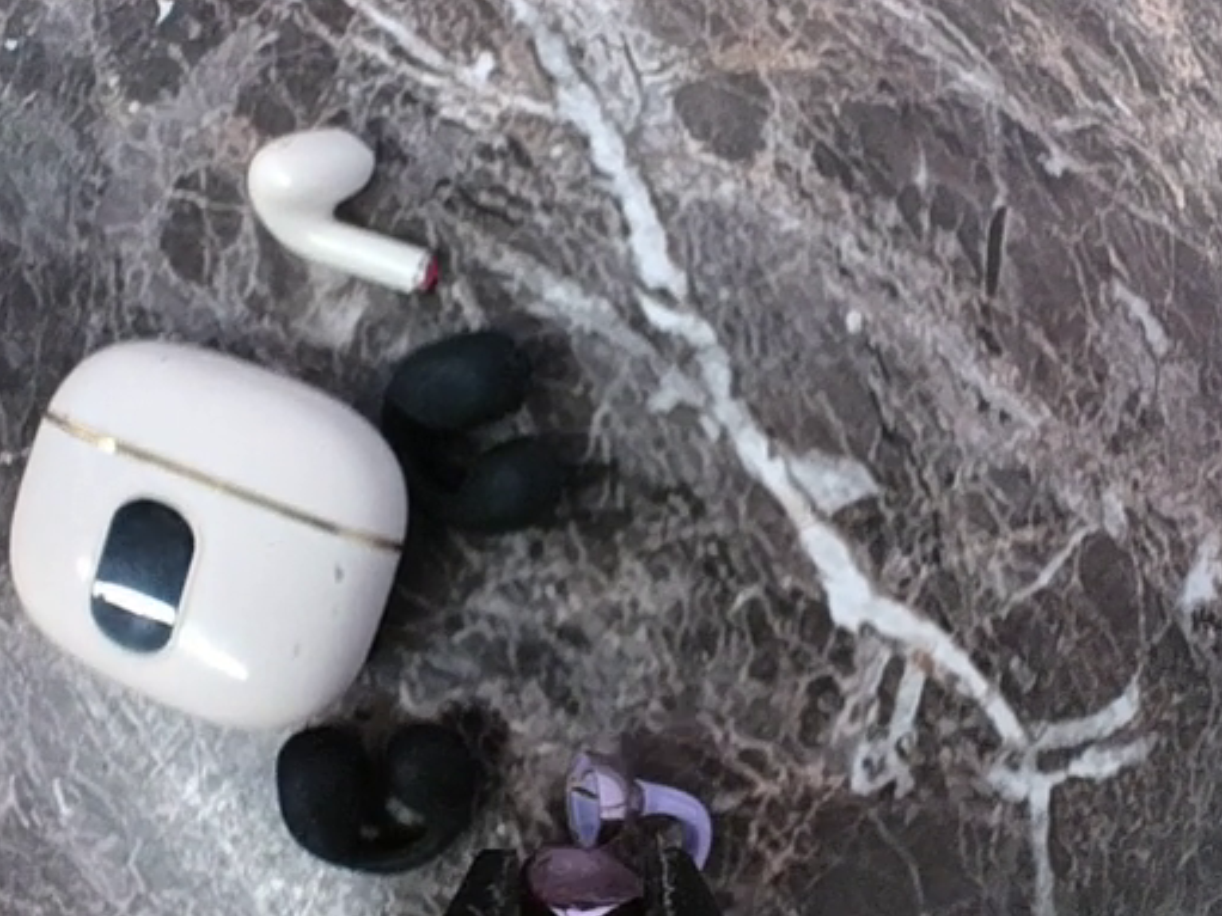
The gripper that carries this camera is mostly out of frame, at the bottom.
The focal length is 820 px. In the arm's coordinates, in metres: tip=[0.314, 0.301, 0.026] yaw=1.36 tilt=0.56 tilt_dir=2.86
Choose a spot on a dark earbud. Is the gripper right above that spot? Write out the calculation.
Dark earbud: at (374, 814)
Where the gripper would land: (576, 848)
Offset right in the image ~ -0.027 m
Offset up in the image ~ 0.007 m
Image right, in the arm's axes = (cos(yaw), sin(yaw)) = (cos(1.36), sin(1.36)) = (0.209, 0.978)
Image up, in the arm's axes = (-sin(yaw), cos(yaw)) = (-0.978, 0.209)
Move = offset right * image right + offset up * image up = -0.027 * (0.209, 0.978) + 0.007 * (-0.978, 0.209) = (-0.012, -0.025) m
Goal = tip + move = (0.314, 0.301) + (-0.012, -0.025) = (0.302, 0.276) m
Length of the move = sqrt((-0.012)**2 + (-0.025)**2) = 0.028 m
Lined up (within 0.02 m)? 0.028 >= 0.02, so no
